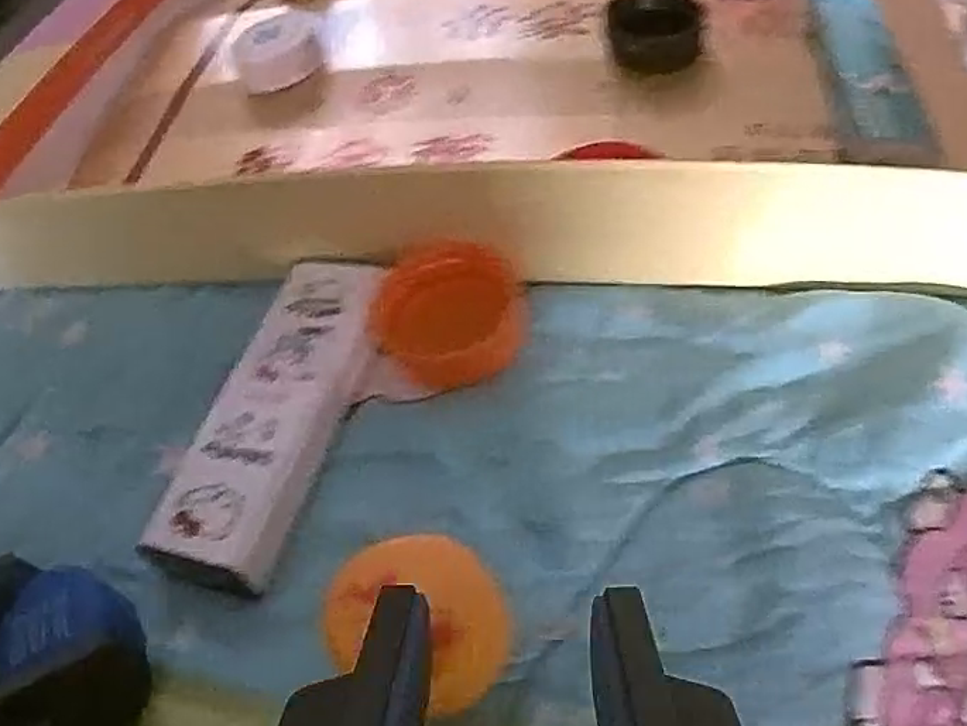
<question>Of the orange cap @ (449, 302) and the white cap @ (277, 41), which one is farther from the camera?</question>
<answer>The white cap</answer>
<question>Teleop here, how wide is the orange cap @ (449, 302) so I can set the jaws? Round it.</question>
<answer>Around 3cm</answer>
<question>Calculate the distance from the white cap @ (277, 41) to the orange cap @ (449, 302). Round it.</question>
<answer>Around 13cm</answer>
